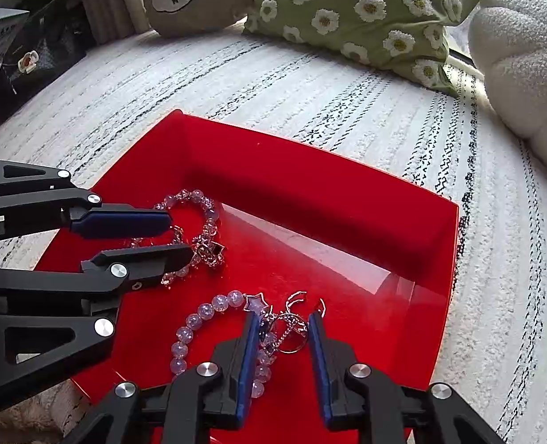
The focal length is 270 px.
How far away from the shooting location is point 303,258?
0.173m

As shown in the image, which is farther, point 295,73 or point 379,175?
point 295,73

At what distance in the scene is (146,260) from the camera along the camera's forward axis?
0.116 m

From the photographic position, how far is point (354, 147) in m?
0.238

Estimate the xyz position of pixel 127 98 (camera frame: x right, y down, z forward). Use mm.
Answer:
(-213, -186, 329)

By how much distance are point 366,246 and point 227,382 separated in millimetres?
132

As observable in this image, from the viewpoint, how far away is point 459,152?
0.240 metres

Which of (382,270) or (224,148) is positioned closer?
(382,270)

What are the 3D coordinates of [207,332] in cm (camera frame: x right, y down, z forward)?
(-4.0, 6.4, 14.7)

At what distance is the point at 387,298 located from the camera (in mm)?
155

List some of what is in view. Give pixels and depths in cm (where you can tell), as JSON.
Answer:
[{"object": "star bead", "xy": [255, 305]}, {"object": "small dark charm", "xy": [214, 254], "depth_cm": 16.8}, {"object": "pale purple bead bracelet", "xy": [195, 196]}, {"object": "red square tray", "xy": [328, 175], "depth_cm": 16.5}, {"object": "green daisy cushion", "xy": [372, 6]}]

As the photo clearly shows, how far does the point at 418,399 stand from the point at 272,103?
0.959 ft

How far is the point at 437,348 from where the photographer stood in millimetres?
89

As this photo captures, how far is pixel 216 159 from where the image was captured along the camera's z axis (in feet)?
0.657

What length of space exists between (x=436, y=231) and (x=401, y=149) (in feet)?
0.397

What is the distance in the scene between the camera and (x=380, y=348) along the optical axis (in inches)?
5.41

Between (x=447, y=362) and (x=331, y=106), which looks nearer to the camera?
(x=447, y=362)

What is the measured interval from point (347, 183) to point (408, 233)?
5.2 centimetres
